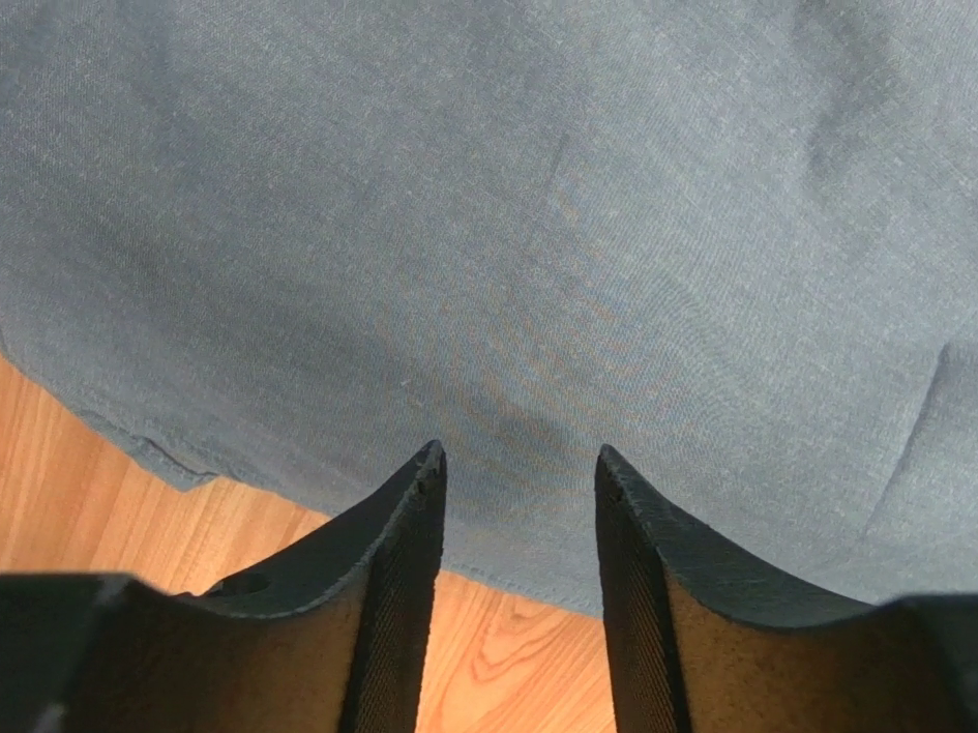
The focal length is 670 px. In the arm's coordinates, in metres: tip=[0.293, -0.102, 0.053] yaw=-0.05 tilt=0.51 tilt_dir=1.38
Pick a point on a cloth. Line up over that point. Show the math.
Cloth: pixel (746, 239)
Going straight down, the gripper lands at: (509, 387)
Gap right in the image: about 0.065 m
Gap up in the image: about 0.041 m
Image right, in the arm's axes = (cos(yaw), sin(yaw)) = (cos(-0.05), sin(-0.05)) = (0.999, -0.050)
Image up, in the arm's axes = (-sin(yaw), cos(yaw)) = (0.050, 0.999)
Move = gap right * image right + gap up * image up = 0.065 * (0.999, -0.050) + 0.041 * (0.050, 0.999) = (0.067, 0.038) m
Goal = tip + move = (0.293, -0.102) + (0.067, 0.038) = (0.360, -0.064) m
Length of the move = sqrt(0.067^2 + 0.038^2) = 0.077 m
Lined up already (within 0.02 m)? 0.077 >= 0.02, so no
